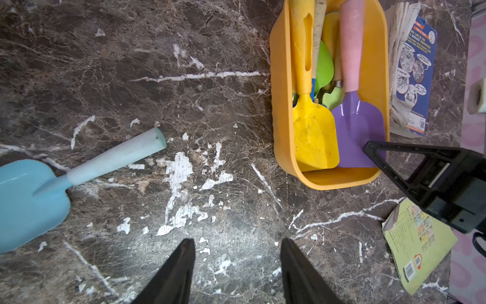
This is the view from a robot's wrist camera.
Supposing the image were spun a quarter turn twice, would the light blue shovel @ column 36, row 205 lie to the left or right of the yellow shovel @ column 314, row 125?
right
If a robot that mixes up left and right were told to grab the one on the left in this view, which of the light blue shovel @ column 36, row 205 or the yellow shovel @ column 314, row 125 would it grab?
the yellow shovel
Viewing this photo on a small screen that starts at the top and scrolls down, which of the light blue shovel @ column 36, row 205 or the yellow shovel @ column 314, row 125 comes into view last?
the light blue shovel
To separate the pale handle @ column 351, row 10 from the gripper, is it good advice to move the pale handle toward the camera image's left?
no
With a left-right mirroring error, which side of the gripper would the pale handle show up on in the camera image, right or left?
left
